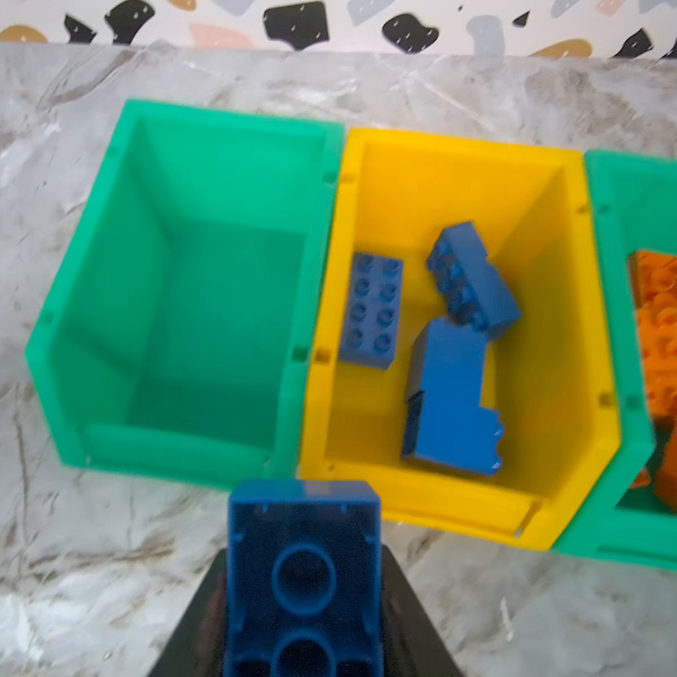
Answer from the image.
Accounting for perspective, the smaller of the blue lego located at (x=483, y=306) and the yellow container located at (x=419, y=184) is the blue lego.
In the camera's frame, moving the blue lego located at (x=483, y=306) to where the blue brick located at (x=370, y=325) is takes 6.1 centimeters to the left, 0.9 centimeters down and 1.1 centimeters forward.
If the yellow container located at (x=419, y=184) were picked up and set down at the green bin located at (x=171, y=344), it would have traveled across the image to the left.
